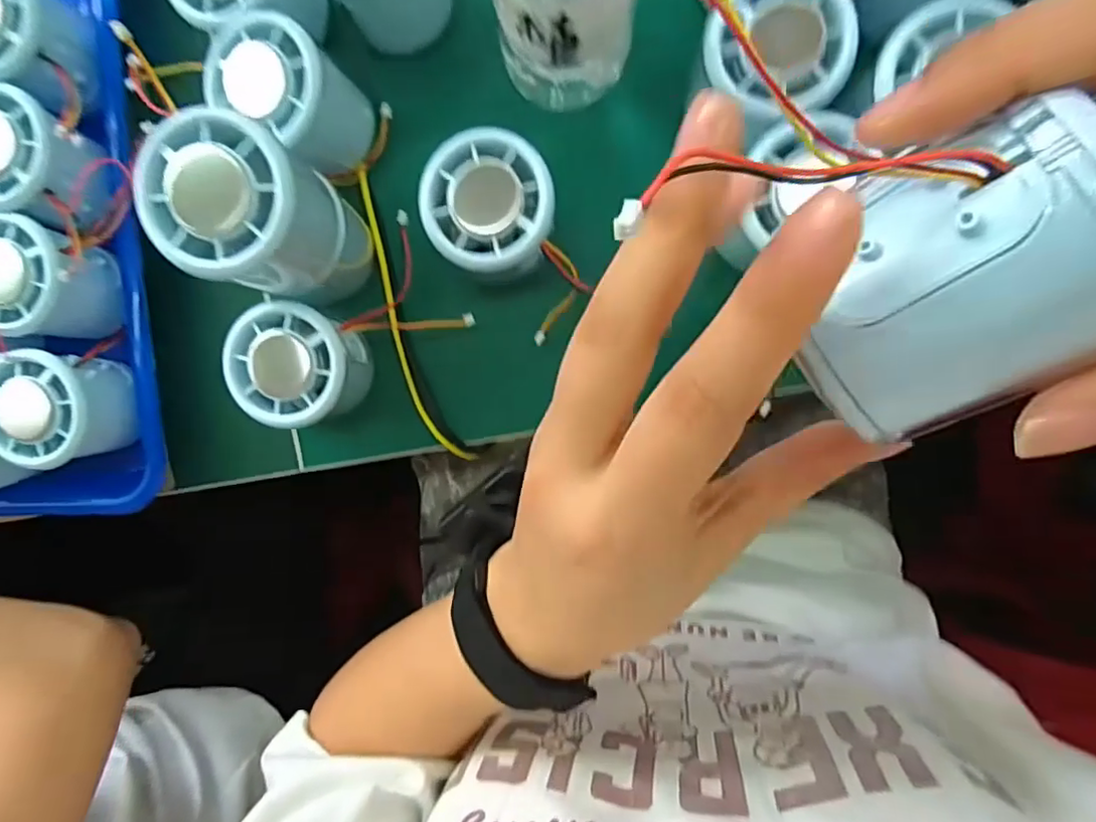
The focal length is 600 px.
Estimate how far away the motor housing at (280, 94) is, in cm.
28.1
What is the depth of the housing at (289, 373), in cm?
29.9
